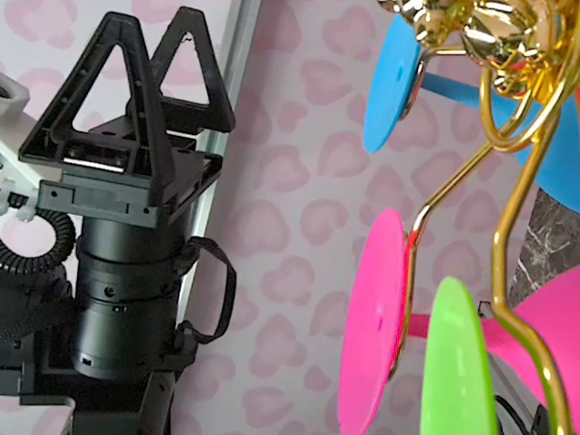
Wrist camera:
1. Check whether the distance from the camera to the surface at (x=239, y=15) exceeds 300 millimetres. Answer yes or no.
yes
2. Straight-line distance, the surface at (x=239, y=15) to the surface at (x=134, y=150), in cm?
39.7
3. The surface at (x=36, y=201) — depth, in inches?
15.1
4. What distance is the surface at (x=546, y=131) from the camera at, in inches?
5.9
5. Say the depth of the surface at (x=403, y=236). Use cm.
21.0
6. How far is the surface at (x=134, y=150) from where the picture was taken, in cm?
34.7
